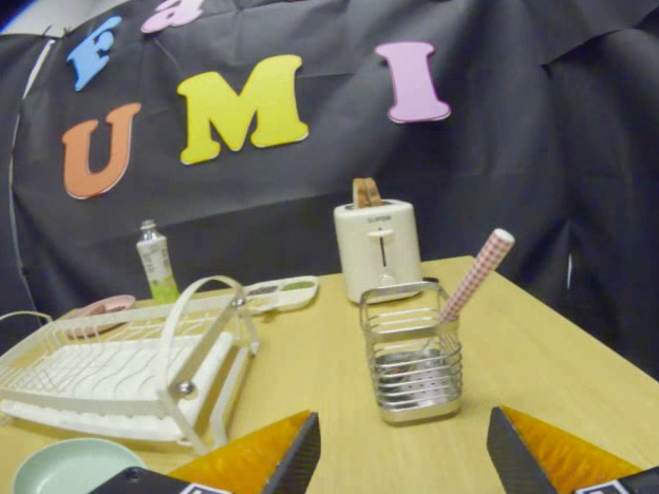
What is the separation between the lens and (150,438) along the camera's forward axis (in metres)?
0.232

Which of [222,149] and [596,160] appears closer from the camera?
[596,160]

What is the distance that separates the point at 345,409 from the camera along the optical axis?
0.279 meters

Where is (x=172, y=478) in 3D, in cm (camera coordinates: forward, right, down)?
(6.9, -5.3, 7.3)

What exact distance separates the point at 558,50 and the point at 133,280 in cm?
140.3

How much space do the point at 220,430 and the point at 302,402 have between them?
0.090 meters

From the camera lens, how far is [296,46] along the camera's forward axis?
781mm

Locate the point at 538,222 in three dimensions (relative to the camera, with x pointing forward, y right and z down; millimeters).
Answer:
(785, 547, -91)

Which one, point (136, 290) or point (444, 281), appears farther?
point (136, 290)

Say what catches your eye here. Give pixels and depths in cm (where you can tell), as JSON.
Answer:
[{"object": "spoon", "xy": [476, 276], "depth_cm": 19.1}, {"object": "pale green plate", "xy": [63, 473]}, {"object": "small bottle", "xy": [155, 262], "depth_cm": 62.0}, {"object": "wire basket", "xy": [412, 354]}, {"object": "cream toaster", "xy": [377, 248], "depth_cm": 49.7}, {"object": "wooden desk", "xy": [586, 369], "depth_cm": 24.7}]

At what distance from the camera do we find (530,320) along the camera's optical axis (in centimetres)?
38.5

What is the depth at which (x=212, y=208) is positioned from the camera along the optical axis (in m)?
0.849

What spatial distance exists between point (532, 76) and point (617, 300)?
74.5cm

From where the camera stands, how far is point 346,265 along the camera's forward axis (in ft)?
1.733

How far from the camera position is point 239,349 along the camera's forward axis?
440 millimetres

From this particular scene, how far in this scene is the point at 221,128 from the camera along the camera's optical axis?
2.699 feet

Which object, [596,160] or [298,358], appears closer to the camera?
[298,358]

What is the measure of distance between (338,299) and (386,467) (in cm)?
43.0
